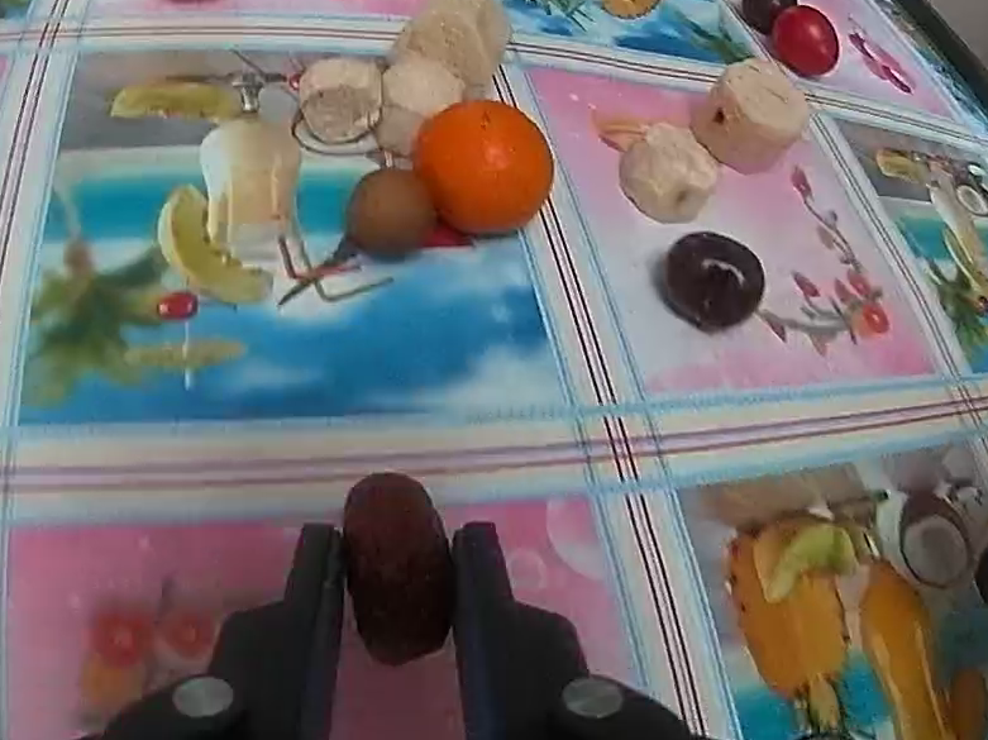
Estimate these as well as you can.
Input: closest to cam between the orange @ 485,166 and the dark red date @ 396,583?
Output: The dark red date
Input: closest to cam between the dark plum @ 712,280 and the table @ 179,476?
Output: The table
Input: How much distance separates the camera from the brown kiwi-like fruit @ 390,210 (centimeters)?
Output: 17.8cm
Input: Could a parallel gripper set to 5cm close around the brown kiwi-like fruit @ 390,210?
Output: Yes
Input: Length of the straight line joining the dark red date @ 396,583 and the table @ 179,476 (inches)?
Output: 2.4in
